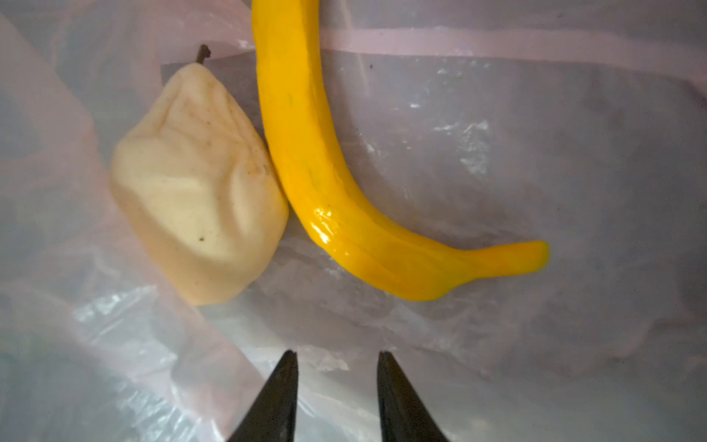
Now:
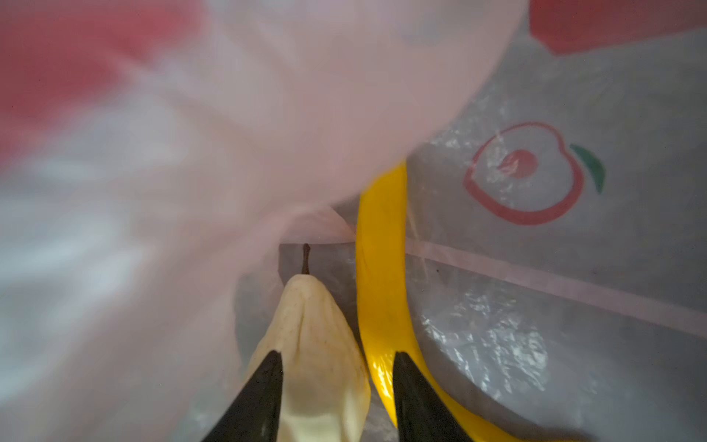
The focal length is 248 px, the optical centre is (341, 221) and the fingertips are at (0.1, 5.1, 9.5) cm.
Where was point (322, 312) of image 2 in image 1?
[208, 95]
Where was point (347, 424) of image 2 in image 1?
[235, 209]
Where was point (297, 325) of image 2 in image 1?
[168, 99]
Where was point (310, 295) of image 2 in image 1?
[191, 76]
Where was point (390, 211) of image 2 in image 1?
out of view
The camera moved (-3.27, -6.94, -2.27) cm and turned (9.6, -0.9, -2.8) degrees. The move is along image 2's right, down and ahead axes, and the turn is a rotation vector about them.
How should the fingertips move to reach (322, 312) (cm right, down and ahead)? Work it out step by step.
In image 1: (208, 95)
Lens distortion: small
Without the rotation = (208, 95) rotated by (-9.6, 0.9, 2.8) degrees = (227, 139)
Parallax in y = 139 - 312 = -173 px
Pixels from centre = 139 - 221 = -82 px
Depth = (focal length * move down - pixels from centre * move ahead) / parallax = (248 * (-6.94) - (-82) * (-2.27)) / (-173) = (-1721.12 - 186.14) / (-173) = -1907.26 / (-173) = 11.0 cm
Right of the camera ~ -0.8 cm
Down from the camera ~ 3.8 cm
From the fingertips = (right, down, depth) - fingertips = (-0.8, 3.8, 11.0) - (0.1, 5.1, 9.5) = (-0.9, -1.3, 1.5) cm
Between the fingers? no
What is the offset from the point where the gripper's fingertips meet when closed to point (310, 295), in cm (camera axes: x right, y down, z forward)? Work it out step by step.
In image 1: (191, 76)
Lens distortion: small
Without the rotation = (191, 76) rotated by (-9.6, 0.9, 2.8) degrees = (213, 122)
Parallax in y = 122 - 295 = -173 px
Pixels from centre = 122 - 221 = -99 px
Depth = (focal length * move down - pixels from centre * move ahead) / parallax = (248 * (-6.94) - (-99) * (-2.27)) / (-173) = (-1721.12 - 224.73) / (-173) = -1945.85 / (-173) = 11.2 cm
Right of the camera ~ -1.4 cm
Down from the camera ~ 3.1 cm
From the fingertips = (right, down, depth) - fingertips = (-1.4, 3.1, 11.2) - (0.1, 5.1, 9.5) = (-1.5, -2.0, 1.7) cm
Between the fingers? no
